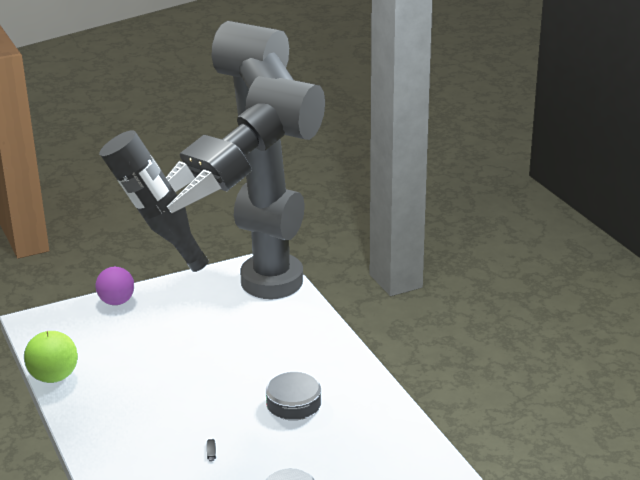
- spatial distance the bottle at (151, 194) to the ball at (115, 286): 0.38 m
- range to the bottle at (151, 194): 1.81 m
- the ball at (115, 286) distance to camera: 2.14 m
